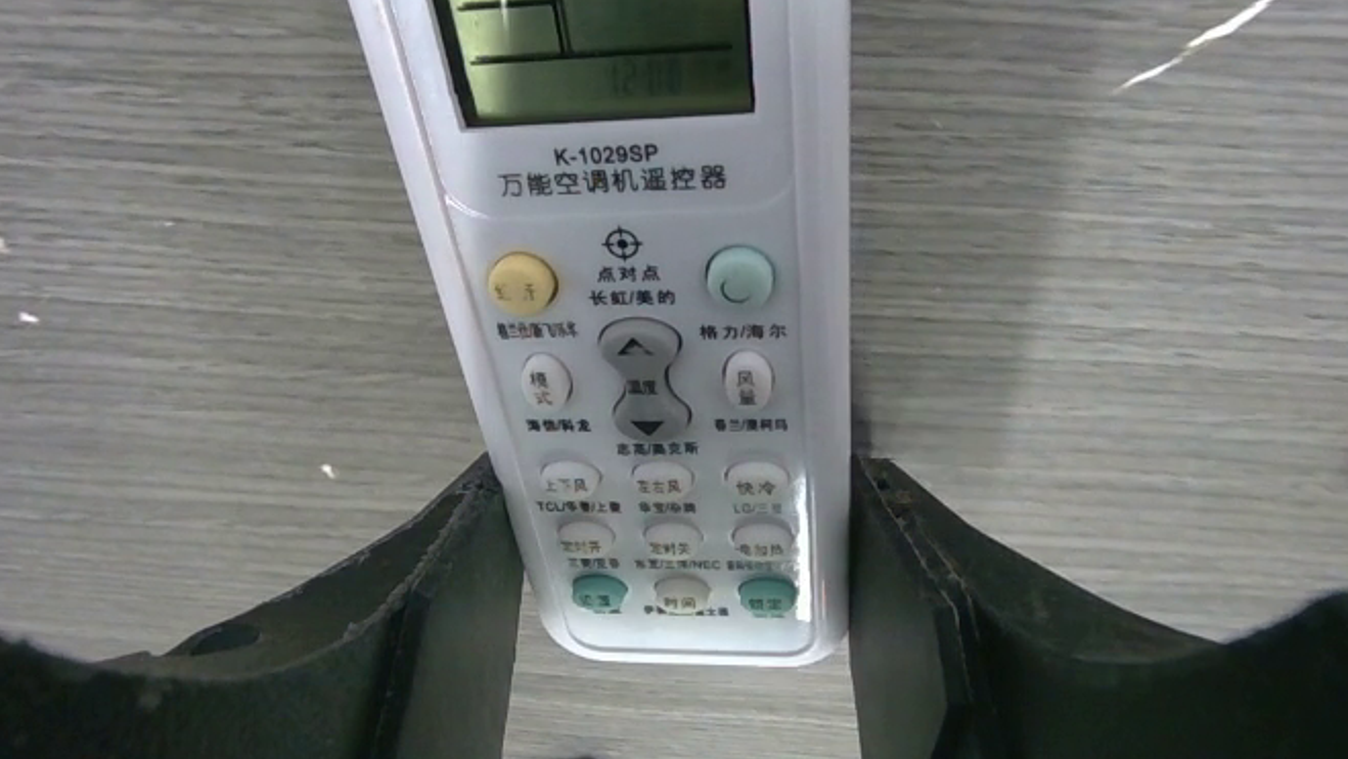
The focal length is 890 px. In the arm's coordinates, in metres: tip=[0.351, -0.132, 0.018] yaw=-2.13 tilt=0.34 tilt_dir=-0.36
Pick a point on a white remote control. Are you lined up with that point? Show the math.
White remote control: at (598, 5)
Spot straight below the gripper: (697, 469)
Gap right in the image ≈ -0.006 m
Gap up in the image ≈ 0.078 m
Image right, in the arm's axes = (cos(yaw), sin(yaw)) = (cos(-2.13), sin(-2.13)) = (-0.531, -0.848)
Image up, in the arm's axes = (-sin(yaw), cos(yaw)) = (0.848, -0.531)
Move = gap right · image right + gap up · image up = -0.006 · (-0.531, -0.848) + 0.078 · (0.848, -0.531) = (0.069, -0.036) m
Goal = tip + move = (0.351, -0.132) + (0.069, -0.036) = (0.420, -0.168) m
Length of the move = √(0.069² + (-0.036)²) = 0.078 m
Lined up (within 0.02 m)? 0.078 ≥ 0.02, so no
